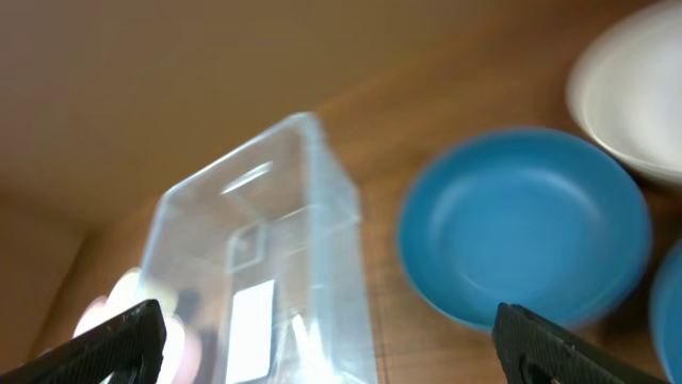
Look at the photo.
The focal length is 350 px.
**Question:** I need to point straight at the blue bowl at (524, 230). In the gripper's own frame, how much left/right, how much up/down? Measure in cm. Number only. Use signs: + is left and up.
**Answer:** [-18.1, -10.4]

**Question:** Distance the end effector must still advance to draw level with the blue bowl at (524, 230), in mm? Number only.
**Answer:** 220

